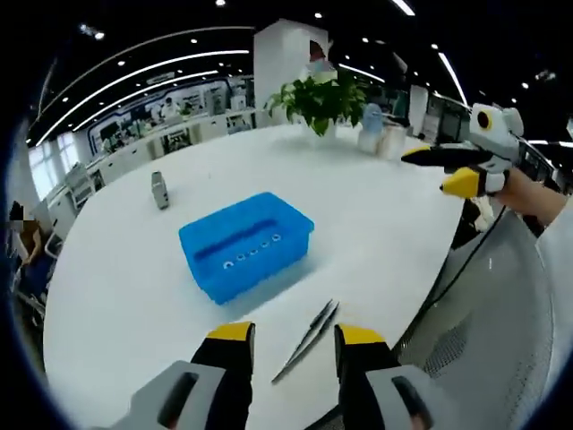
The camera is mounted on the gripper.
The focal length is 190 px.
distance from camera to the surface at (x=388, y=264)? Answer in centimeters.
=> 26.8 centimeters
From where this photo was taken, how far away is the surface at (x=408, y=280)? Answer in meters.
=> 0.243 meters
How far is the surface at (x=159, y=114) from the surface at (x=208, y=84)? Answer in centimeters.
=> 150.7 centimeters
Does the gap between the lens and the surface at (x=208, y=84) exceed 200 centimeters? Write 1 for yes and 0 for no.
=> 1
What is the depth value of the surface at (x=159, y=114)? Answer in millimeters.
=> 3206 millimeters
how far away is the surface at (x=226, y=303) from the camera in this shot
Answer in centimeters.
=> 21.7 centimeters
